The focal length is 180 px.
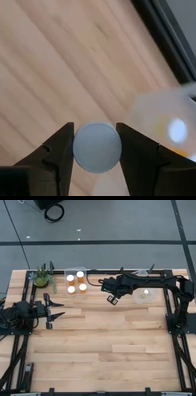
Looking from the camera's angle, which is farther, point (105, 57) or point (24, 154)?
point (105, 57)

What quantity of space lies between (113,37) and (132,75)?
5.9cm

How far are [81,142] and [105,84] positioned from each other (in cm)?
15.6

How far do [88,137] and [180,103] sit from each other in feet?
0.830

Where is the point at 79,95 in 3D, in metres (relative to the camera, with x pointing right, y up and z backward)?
(-0.024, 0.003, -0.224)

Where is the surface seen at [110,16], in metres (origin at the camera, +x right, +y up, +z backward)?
(0.017, 0.110, -0.241)

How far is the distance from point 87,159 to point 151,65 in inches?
8.64

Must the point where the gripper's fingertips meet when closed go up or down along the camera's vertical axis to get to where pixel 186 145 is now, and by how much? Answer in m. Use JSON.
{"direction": "down", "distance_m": 0.061}

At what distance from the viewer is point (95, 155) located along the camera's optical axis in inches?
3.59

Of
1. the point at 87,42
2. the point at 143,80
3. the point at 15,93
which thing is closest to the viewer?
the point at 15,93

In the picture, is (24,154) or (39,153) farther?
(24,154)

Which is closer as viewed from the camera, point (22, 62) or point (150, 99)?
point (22, 62)

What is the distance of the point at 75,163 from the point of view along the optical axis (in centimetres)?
22.3

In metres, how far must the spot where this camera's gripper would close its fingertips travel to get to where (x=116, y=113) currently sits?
0.142

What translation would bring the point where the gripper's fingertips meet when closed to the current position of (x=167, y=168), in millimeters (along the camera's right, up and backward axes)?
(23, -3, 51)

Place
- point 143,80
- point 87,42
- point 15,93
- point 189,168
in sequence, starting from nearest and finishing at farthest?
point 189,168 → point 15,93 → point 87,42 → point 143,80

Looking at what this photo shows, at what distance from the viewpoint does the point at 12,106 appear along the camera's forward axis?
0.615 feet

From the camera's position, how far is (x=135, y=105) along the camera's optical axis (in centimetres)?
26.3

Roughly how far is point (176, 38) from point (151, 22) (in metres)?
0.044

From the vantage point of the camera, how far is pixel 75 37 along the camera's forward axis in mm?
220

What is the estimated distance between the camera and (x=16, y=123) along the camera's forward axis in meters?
0.190

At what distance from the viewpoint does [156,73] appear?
28.0 cm

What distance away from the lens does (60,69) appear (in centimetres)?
21.1

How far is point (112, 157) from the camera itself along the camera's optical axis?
0.304 feet

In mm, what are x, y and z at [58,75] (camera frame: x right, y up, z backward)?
(-49, 27, -210)

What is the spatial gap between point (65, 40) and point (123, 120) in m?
0.134

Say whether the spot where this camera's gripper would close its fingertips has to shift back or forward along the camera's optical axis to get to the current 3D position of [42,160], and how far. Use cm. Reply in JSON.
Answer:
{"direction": "back", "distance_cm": 5.0}
